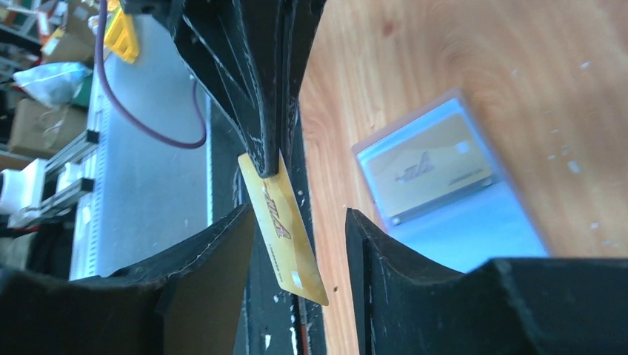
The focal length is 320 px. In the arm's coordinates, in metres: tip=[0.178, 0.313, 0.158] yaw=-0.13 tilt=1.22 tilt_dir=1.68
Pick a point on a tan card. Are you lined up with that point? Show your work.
Tan card: at (437, 163)
Spot straight below the gripper: (304, 215)
Gap right in the picture ≈ 0.037 m
Gap up in the picture ≈ 0.053 m
Picture right, in the arm's axes = (cos(yaw), sin(yaw)) = (cos(-0.13), sin(-0.13)) = (0.992, -0.130)
Picture up, in the arm's axes = (-sin(yaw), cos(yaw)) = (0.130, 0.992)
Move = gap right × picture right + gap up × picture up = 0.037 × (0.992, -0.130) + 0.053 × (0.130, 0.992) = (0.044, 0.048) m
New position = tip + move = (0.178, 0.313) + (0.044, 0.048) = (0.222, 0.361) m
Length of the move = √(0.044² + 0.048²) = 0.065 m
Lined up (within 0.02 m)? 0.065 ≥ 0.02, so no
